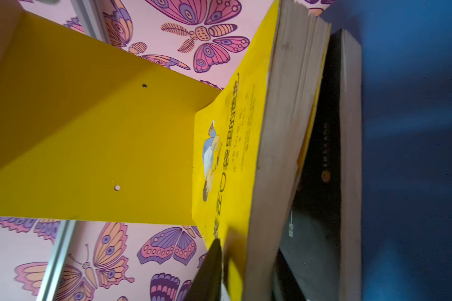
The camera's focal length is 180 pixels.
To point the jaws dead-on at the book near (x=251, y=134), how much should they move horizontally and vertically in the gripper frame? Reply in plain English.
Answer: Approximately 0.005 meters to the right and 0.053 meters up.
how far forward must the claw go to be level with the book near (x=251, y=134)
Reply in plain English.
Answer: That'd be 0.015 meters.
